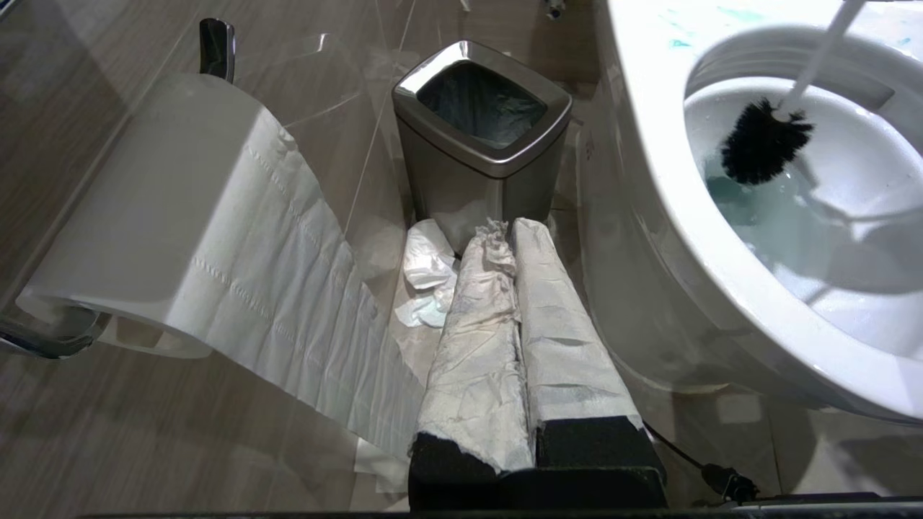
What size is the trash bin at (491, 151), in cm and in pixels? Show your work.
True span ≈ 28.6 cm
Opposite edges: (469, 41), (506, 220)
Apparent span = √((506 − 469)² + (220 − 41)²) = 183 px
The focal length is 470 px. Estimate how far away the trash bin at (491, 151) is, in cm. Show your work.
Depth = focal length × true span ÷ apparent span = 470 × 28.6 ÷ 183 = 73.5 cm
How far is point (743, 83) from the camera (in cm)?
56.4
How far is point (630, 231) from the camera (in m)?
0.53
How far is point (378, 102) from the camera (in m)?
0.65
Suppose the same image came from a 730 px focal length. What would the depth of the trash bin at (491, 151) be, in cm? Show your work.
Depth = focal length × true span ÷ apparent span = 730 × 28.6 ÷ 183 = 114.1 cm
